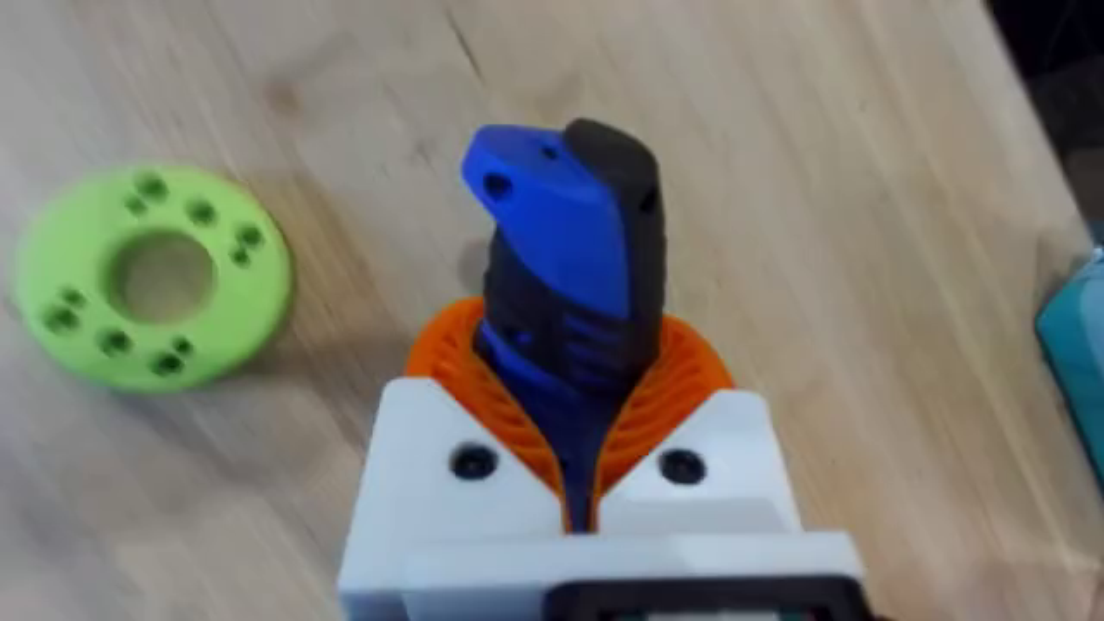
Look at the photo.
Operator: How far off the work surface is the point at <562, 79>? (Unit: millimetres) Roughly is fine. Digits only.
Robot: 0
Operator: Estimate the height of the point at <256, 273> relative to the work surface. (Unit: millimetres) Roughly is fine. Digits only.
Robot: 19
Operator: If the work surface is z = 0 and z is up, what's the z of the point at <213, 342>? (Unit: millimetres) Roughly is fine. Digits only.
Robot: 20
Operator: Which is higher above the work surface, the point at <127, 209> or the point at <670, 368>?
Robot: point at <670, 368>
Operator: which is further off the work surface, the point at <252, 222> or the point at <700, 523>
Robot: point at <700, 523>
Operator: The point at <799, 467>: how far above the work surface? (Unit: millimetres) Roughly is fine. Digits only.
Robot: 0
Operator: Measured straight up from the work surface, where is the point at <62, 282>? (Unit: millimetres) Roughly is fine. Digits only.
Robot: 19
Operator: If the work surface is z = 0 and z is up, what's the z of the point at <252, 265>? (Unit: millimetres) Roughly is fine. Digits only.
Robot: 19
